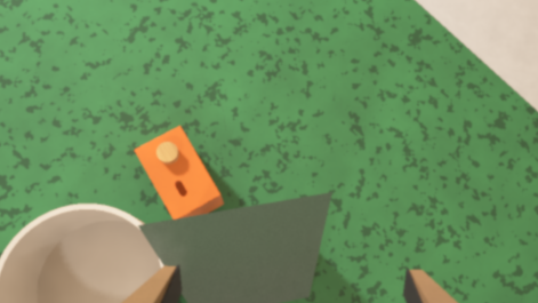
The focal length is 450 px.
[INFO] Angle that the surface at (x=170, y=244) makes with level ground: 71 degrees
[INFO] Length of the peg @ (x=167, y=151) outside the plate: 0.3 in
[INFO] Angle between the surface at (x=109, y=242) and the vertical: 90 degrees
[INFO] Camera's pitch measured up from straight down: 16 degrees
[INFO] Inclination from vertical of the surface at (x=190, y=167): 90 degrees
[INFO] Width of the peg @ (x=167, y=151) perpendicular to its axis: 0.6 in
